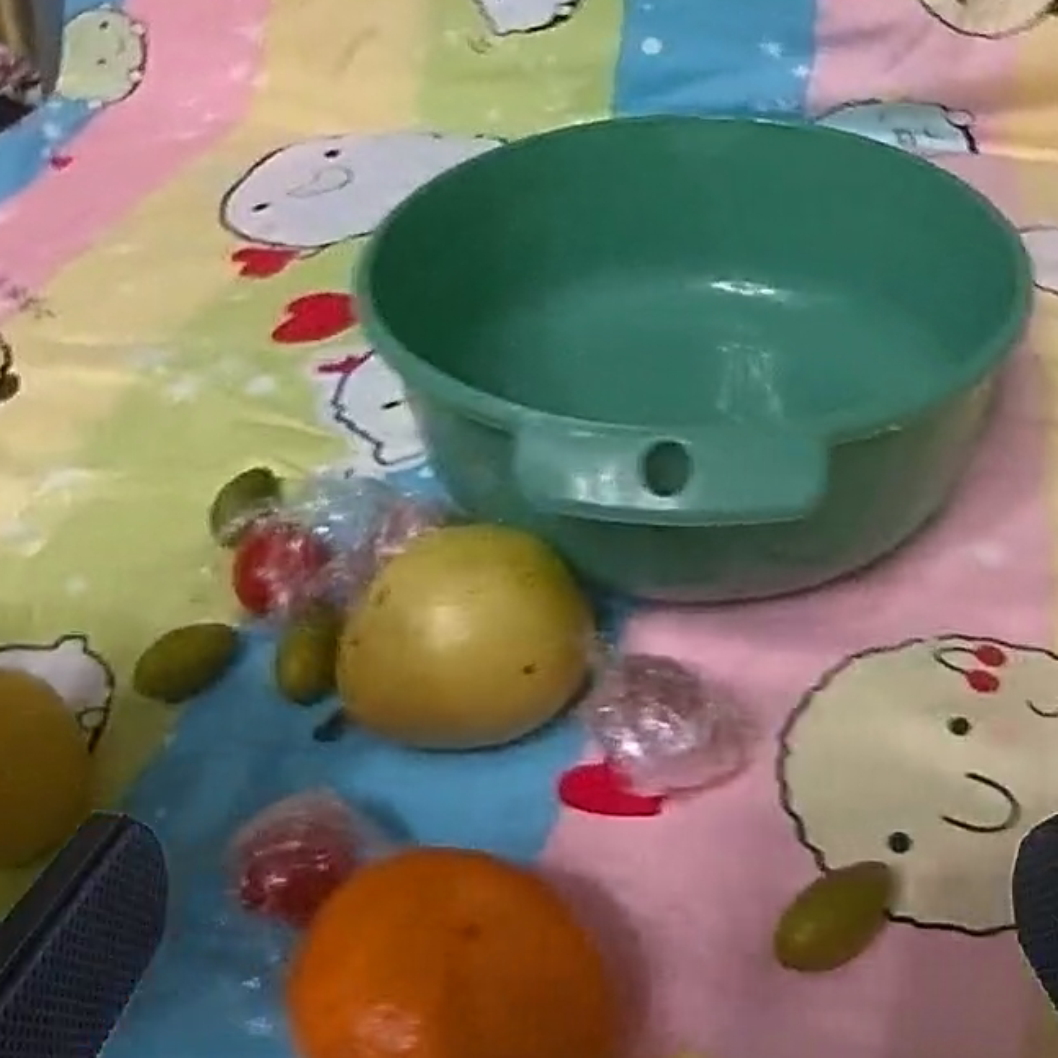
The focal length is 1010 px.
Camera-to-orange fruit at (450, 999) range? Looks like 16.6 centimeters.
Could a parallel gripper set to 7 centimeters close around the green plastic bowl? Nope
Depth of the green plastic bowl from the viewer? Roughly 38.2 centimeters.
